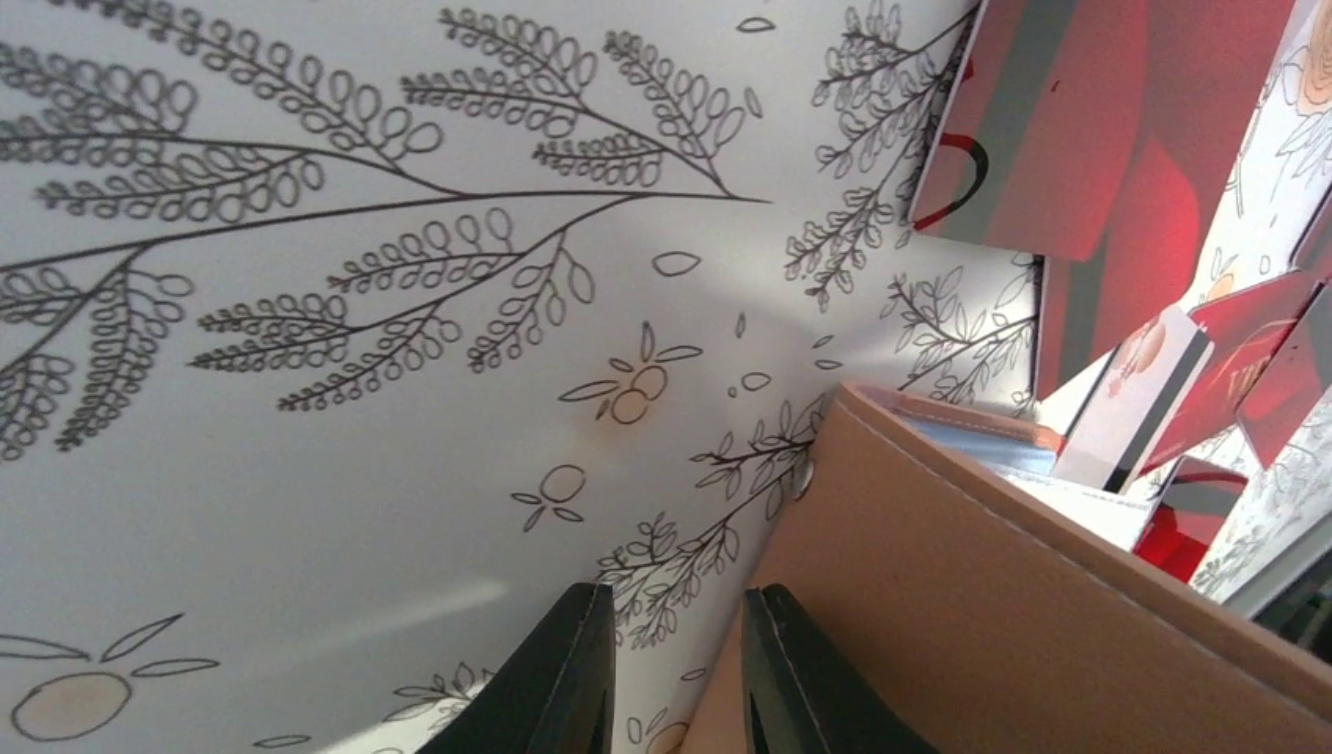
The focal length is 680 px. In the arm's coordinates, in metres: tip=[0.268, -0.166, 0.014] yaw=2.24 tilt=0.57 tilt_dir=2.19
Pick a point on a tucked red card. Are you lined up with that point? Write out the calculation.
Tucked red card: at (1291, 384)
Going straight down, the gripper lands at: (649, 583)
Error right in the image ≈ 0.268 m
Error up in the image ≈ -0.043 m (measured parallel to the ground, though from here the point appears above the landing spot)
Image right, in the arm's axes = (cos(yaw), sin(yaw)) = (cos(2.24), sin(2.24)) = (-0.620, 0.784)
Image up, in the arm's axes = (-sin(yaw), cos(yaw)) = (-0.784, -0.620)
Move = error right × image right + error up × image up = 0.268 × (-0.620, 0.784) + (-0.043) × (-0.784, -0.620) = (-0.132, 0.237) m
New position = tip + move = (0.268, -0.166) + (-0.132, 0.237) = (0.136, 0.071) m
Distance to move = √((-0.132)² + 0.237²) = 0.271 m
Lined up (within 0.02 m)? 0.271 ≥ 0.02, so no
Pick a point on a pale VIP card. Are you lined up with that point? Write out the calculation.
Pale VIP card: at (1158, 360)
Going straight down, the gripper lands at: (649, 583)
Error right in the image ≈ 0.148 m
Error up in the image ≈ -0.002 m
Image right, in the arm's axes = (cos(yaw), sin(yaw)) = (cos(2.24), sin(2.24)) = (-0.620, 0.784)
Image up, in the arm's axes = (-sin(yaw), cos(yaw)) = (-0.784, -0.620)
Move = error right × image right + error up × image up = 0.148 × (-0.620, 0.784) + (-0.002) × (-0.784, -0.620) = (-0.090, 0.117) m
New position = tip + move = (0.268, -0.166) + (-0.090, 0.117) = (0.178, -0.049) m
Distance to move = √((-0.090)² + 0.117²) = 0.148 m
Lined up (within 0.02 m)? 0.148 ≥ 0.02, so no
